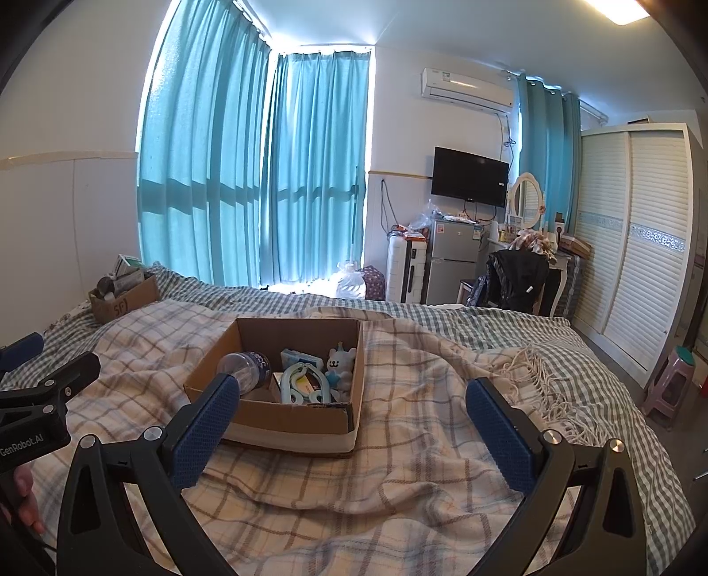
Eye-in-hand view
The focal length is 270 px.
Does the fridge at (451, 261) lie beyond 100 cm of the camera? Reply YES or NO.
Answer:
YES.
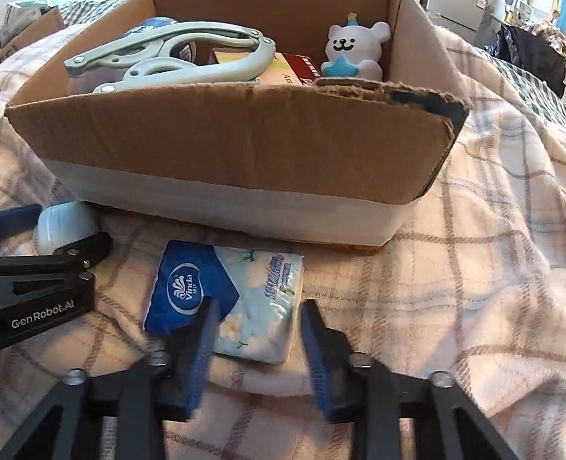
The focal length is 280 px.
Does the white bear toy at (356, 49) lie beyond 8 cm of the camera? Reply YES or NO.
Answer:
YES.
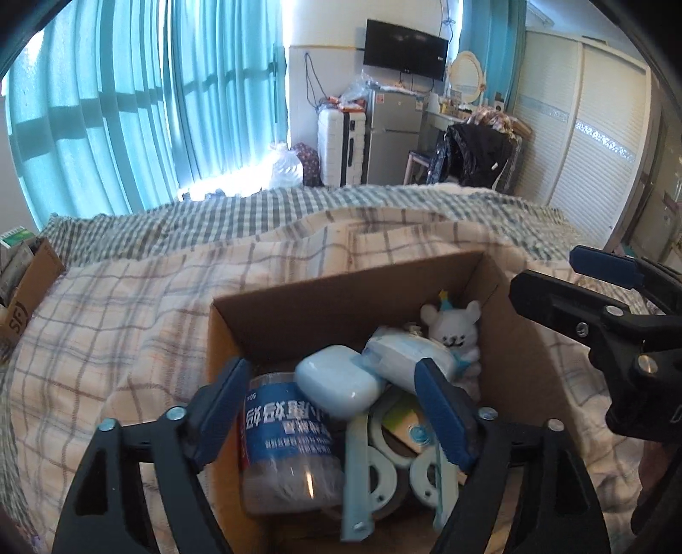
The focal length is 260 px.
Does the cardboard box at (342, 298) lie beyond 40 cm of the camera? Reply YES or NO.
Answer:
NO.
